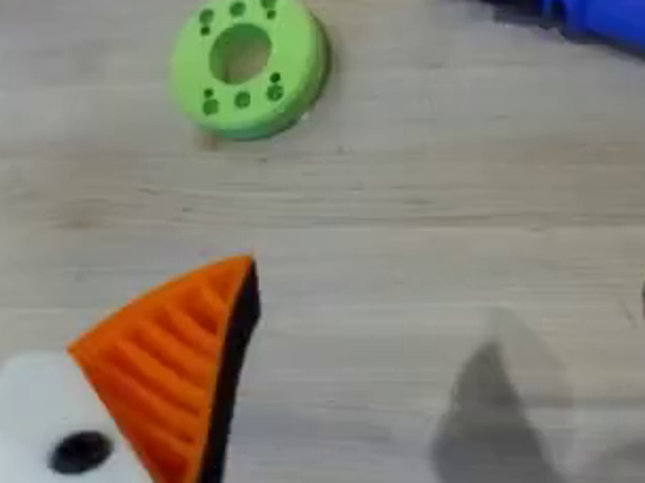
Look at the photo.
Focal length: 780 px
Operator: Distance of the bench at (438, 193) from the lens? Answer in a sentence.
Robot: That's 404 mm.
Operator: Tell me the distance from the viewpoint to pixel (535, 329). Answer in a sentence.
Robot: It's about 369 mm away.
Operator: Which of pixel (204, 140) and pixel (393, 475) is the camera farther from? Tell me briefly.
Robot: pixel (204, 140)
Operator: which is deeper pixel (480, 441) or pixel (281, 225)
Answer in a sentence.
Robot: That's pixel (281, 225).
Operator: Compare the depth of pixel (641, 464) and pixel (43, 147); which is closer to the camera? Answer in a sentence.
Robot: That's pixel (641, 464).
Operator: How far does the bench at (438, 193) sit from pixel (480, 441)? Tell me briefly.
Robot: Best guess: 129 mm.
